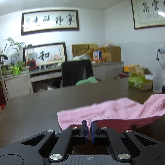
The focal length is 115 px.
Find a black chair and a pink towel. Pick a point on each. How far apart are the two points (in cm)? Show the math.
Black chair: at (77, 72), depth ≈ 161.2 cm
Pink towel: at (112, 110), depth ≈ 38.7 cm
Offset in the image plane ≈ 46.7 cm
Depth offset = 161.2 - 38.7 = 122.5 cm
Total distance = √(offset in the image plane² + depth offset²) = √(46.7² + 122.5²) = 131.1 cm
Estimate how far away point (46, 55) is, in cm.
202.1
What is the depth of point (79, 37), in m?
2.222
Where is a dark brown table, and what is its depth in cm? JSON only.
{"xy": [33, 111], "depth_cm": 45.7}
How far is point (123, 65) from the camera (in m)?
2.177
